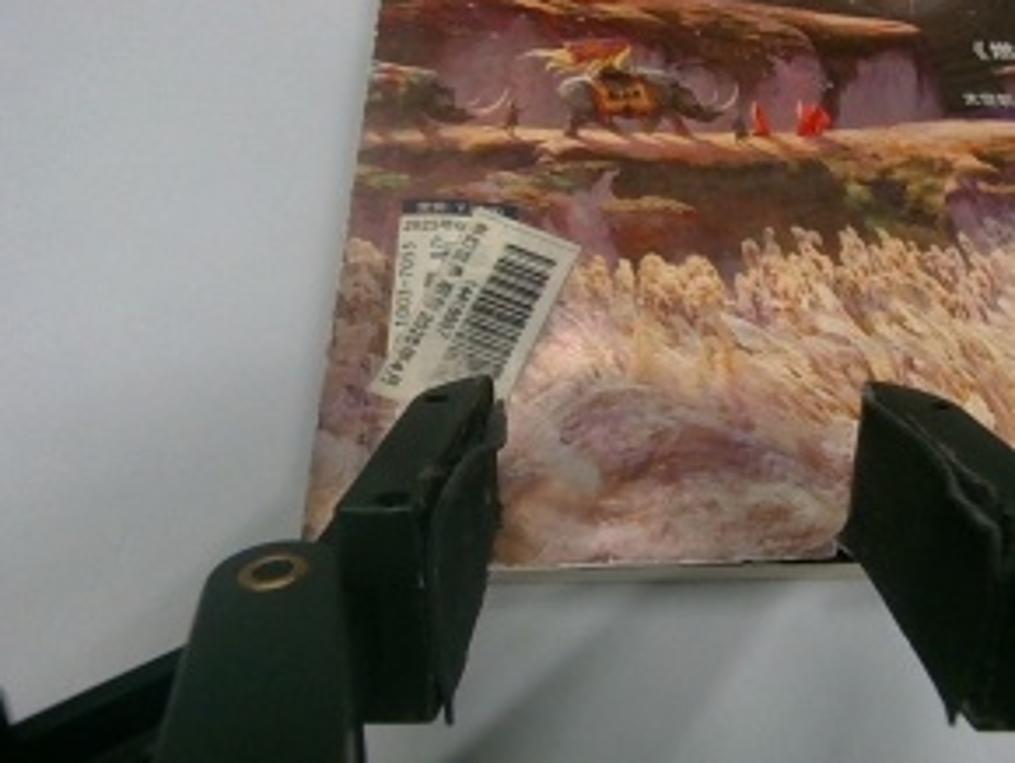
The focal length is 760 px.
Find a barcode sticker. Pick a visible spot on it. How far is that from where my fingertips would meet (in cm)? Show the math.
Where the fingertips would meet: at (667, 446), depth ≈ 11.4 cm
Barcode sticker: at (474, 299), depth ≈ 12.5 cm
Ahead = object depth − fingertip depth = 12.5 − 11.4 = 1.1 cm
Right of the fingertips ≈ -3.1 cm
Down from the fingertips ≈ -2.3 cm
Total distance = √(ahead² + right² + down²) = √(1.1² + (-3.1)² + (-2.3)²) = 4.0 cm
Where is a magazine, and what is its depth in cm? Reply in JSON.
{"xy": [838, 239], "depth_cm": 14.6}
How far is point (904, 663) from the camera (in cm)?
11.6
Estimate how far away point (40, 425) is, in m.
0.111
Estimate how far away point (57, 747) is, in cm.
6.0
